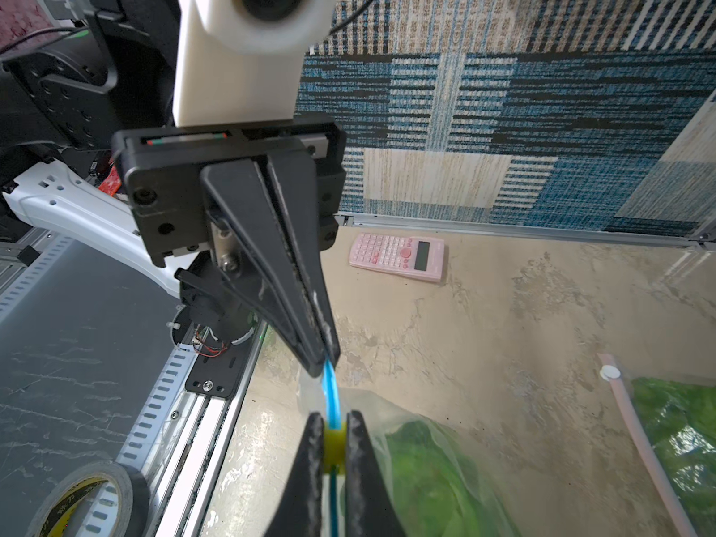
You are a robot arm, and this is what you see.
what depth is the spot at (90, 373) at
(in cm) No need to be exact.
Depth: 41 centimetres.

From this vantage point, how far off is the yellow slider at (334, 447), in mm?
The camera is 88 millimetres from the yellow slider at (334, 447).

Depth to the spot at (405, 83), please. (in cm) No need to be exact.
The spot at (405, 83) sits about 48 centimetres away.

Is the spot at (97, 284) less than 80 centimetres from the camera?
yes

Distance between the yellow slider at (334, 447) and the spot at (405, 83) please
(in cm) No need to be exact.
It comes to 51 centimetres.

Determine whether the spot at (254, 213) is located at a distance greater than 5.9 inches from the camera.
no

